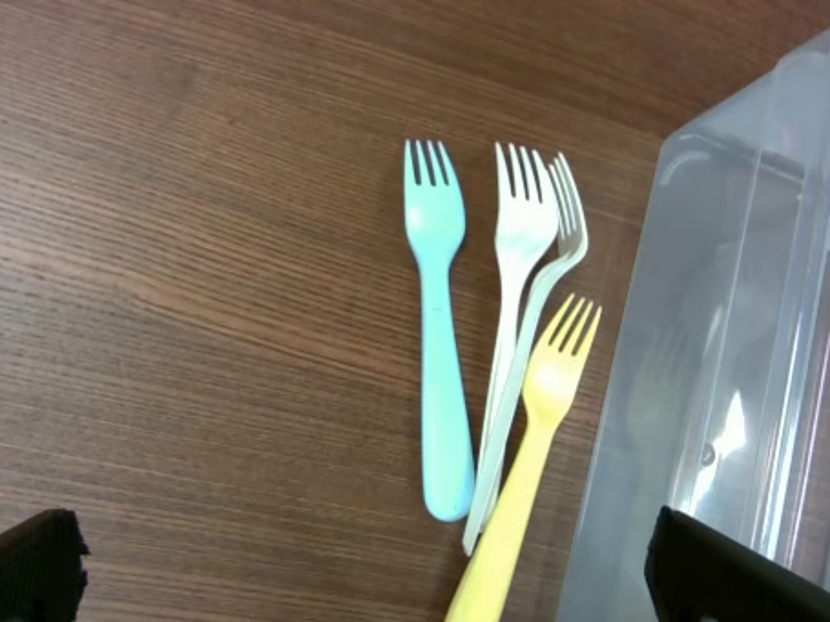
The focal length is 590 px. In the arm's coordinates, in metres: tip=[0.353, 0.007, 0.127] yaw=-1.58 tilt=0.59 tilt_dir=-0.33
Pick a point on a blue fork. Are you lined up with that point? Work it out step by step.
Blue fork: pixel (433, 199)
Spot straight below the gripper: (290, 450)
Offset right in the image ≈ 0.054 m
Offset up in the image ≈ 0.102 m
Image right, in the arm's axes = (cos(yaw), sin(yaw)) = (cos(-1.58), sin(-1.58)) = (-0.009, -1.000)
Image up, in the arm's axes = (-sin(yaw), cos(yaw)) = (1.000, -0.009)
Move = offset right * image right + offset up * image up = 0.054 * (-0.009, -1.000) + 0.102 * (1.000, -0.009) = (0.102, -0.055) m
Target = tip + move = (0.353, 0.007) + (0.102, -0.055) = (0.455, -0.048) m
Length of the move = sqrt(0.102^2 + (-0.055)^2) = 0.116 m
Lined up (within 0.02 m)? 0.116 >= 0.02, so no
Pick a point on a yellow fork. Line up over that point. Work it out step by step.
Yellow fork: pixel (562, 345)
Spot straight below the gripper: (290, 450)
Offset right in the image ≈ 0.117 m
Offset up in the image ≈ 0.044 m
Image right, in the arm's axes = (cos(yaw), sin(yaw)) = (cos(-1.58), sin(-1.58)) = (-0.009, -1.000)
Image up, in the arm's axes = (-sin(yaw), cos(yaw)) = (1.000, -0.009)
Move = offset right * image right + offset up * image up = 0.117 * (-0.009, -1.000) + 0.044 * (1.000, -0.009) = (0.043, -0.117) m
Target = tip + move = (0.353, 0.007) + (0.043, -0.117) = (0.396, -0.110) m
Length of the move = sqrt(0.043^2 + (-0.117)^2) = 0.125 m
Already lined up (within 0.02 m)? 0.125 >= 0.02, so no
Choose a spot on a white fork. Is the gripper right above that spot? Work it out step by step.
White fork: pixel (571, 217)
Spot straight below the gripper: (290, 450)
Offset right in the image ≈ 0.114 m
Offset up in the image ≈ 0.098 m
Image right, in the arm's axes = (cos(yaw), sin(yaw)) = (cos(-1.58), sin(-1.58)) = (-0.009, -1.000)
Image up, in the arm's axes = (-sin(yaw), cos(yaw)) = (1.000, -0.009)
Move = offset right * image right + offset up * image up = 0.114 * (-0.009, -1.000) + 0.098 * (1.000, -0.009) = (0.097, -0.115) m
Target = tip + move = (0.353, 0.007) + (0.097, -0.115) = (0.450, -0.108) m
Length of the move = sqrt(0.097^2 + (-0.115)^2) = 0.150 m
Lined up (within 0.02 m)? 0.150 >= 0.02, so no
